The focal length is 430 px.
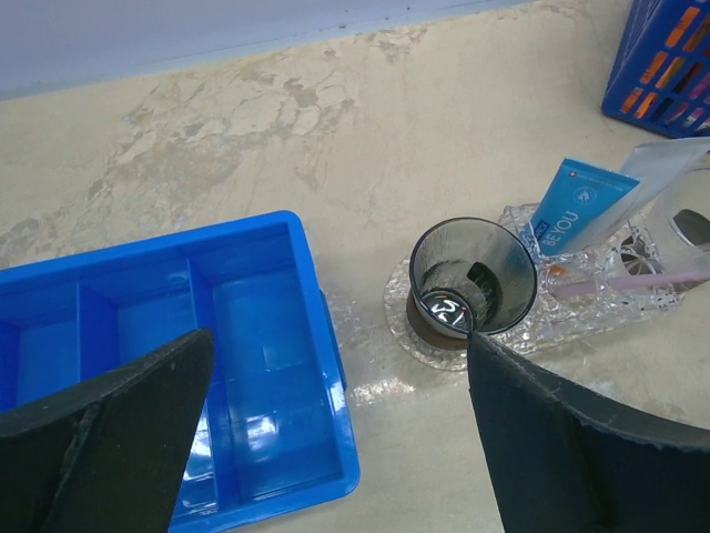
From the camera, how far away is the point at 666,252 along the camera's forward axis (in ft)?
1.026

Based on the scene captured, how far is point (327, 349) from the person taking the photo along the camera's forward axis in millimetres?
286

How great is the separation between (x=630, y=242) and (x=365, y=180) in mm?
241

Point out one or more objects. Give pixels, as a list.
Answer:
- blue bin [168,334]

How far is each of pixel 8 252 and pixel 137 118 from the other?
18.3cm

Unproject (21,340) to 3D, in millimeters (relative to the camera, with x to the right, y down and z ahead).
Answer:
(-286, 59, 359)

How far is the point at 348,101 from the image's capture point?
0.479 metres

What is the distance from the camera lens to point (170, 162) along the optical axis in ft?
1.450

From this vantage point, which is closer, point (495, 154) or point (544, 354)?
point (544, 354)

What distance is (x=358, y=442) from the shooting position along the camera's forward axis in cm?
34.2

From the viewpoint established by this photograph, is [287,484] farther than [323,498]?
Yes

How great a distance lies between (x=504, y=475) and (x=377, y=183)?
1.167ft

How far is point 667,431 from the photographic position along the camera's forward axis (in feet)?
0.225

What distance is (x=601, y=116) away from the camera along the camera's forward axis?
18.79 inches

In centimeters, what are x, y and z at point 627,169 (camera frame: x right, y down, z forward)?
(16.3, -6.2, 26.2)

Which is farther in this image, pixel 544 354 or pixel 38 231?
pixel 38 231

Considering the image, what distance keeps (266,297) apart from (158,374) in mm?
279

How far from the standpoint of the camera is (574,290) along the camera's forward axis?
1.006 ft
